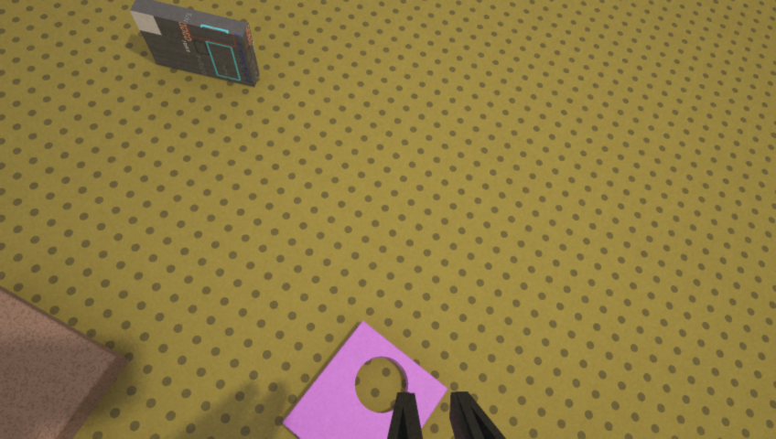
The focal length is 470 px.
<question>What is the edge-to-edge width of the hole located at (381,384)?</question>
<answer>roughly 0.032 meters</answer>
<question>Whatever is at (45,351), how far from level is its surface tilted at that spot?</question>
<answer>roughly 0°</answer>
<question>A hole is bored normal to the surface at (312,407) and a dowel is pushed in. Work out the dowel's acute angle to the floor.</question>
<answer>roughly 90°</answer>
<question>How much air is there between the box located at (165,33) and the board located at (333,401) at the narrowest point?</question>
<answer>roughly 0.196 meters</answer>
